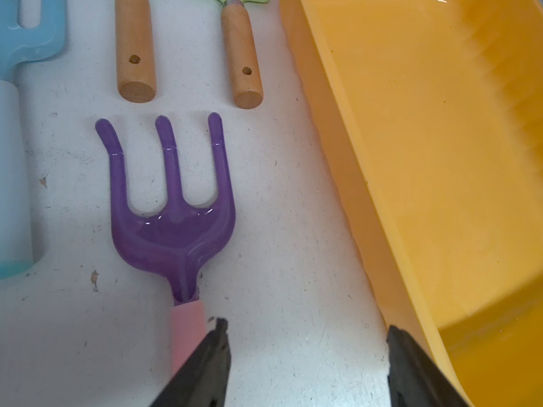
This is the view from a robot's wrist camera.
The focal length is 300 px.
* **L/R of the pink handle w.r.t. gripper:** left
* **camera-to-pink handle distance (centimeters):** 15.8
